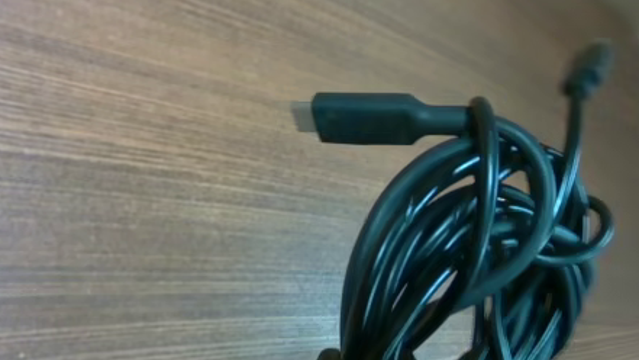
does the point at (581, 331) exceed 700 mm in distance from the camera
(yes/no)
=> No.
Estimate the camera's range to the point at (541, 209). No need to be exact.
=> About 103 mm from the camera.
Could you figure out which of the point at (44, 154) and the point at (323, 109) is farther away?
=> It's the point at (44, 154).
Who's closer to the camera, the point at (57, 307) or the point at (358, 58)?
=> The nearer one is the point at (57, 307).
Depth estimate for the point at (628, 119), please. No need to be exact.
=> Close to 682 mm.
